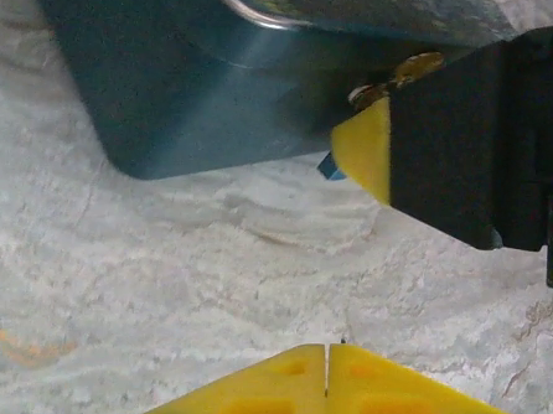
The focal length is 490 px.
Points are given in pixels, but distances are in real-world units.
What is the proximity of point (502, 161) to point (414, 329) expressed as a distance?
0.122 meters

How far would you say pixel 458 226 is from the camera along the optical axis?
14.2cm

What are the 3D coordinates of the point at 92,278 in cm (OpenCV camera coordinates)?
(-5.6, 2.2, 15.4)

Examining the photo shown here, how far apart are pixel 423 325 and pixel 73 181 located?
17.1 cm

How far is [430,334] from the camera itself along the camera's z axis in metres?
0.239

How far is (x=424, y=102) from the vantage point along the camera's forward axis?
143 millimetres

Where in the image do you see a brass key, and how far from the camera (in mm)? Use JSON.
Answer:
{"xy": [414, 70], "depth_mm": 158}

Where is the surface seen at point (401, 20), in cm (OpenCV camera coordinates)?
(3.9, -5.8, 14.6)

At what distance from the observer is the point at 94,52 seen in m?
0.152

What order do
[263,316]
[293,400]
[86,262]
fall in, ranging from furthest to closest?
[263,316] > [86,262] > [293,400]

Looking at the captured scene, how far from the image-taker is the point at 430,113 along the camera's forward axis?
14.2cm

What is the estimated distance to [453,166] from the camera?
0.140m

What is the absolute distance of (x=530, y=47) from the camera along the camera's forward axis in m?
0.127

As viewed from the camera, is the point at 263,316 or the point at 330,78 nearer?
the point at 330,78

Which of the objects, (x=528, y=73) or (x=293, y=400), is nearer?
(x=293, y=400)

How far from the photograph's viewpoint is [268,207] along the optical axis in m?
0.205

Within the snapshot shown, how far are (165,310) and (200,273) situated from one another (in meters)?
0.018

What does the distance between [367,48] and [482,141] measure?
1.68 inches
